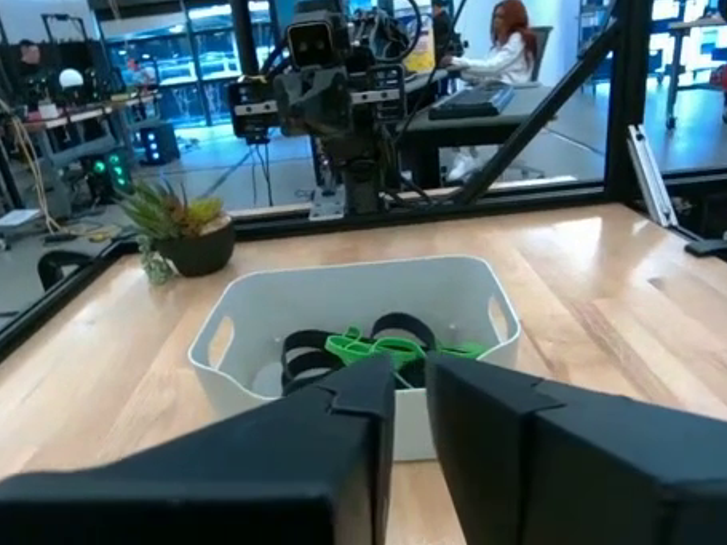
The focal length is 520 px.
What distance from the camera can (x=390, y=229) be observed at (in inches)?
28.81

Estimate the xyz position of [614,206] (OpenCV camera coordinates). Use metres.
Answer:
(0.345, -0.090, 0.716)

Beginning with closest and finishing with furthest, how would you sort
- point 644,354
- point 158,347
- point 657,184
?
point 644,354
point 158,347
point 657,184

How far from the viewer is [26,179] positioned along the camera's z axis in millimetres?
4037

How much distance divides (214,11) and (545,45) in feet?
8.536

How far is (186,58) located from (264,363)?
14.923 feet

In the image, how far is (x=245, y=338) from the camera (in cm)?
39.2

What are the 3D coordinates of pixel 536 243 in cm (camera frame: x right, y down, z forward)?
(20.6, -3.4, 62.3)

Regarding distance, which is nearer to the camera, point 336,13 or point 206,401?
point 206,401

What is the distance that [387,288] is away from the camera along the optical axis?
16.05 inches

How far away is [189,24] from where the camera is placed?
4236 mm

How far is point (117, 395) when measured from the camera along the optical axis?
1.374 ft

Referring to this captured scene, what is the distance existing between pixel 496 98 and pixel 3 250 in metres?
3.940

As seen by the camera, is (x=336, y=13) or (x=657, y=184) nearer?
(x=336, y=13)

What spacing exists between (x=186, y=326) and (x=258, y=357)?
6.01 inches

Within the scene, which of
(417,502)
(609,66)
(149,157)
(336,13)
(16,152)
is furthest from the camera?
(149,157)

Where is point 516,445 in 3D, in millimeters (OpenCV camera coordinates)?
(19, 21, 63)

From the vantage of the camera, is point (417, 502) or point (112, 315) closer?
point (417, 502)

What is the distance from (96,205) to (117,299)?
439.5cm

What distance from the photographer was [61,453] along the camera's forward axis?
0.359m

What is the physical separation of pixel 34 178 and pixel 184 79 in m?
1.441

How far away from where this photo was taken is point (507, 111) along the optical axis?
118.0cm

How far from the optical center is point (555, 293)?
0.504 meters
